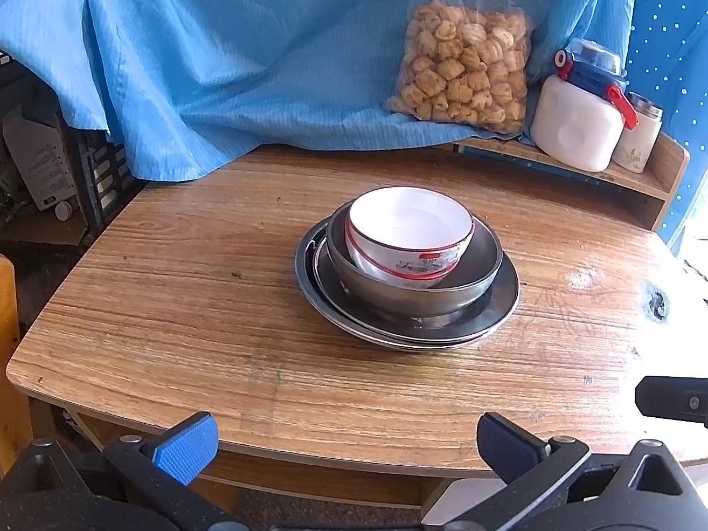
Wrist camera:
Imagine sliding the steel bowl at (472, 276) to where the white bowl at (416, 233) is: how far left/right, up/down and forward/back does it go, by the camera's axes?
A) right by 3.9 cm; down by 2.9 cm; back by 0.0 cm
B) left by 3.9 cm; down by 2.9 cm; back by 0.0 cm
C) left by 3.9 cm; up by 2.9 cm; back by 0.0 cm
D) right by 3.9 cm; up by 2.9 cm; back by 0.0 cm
C

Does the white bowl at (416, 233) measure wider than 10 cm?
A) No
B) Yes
A

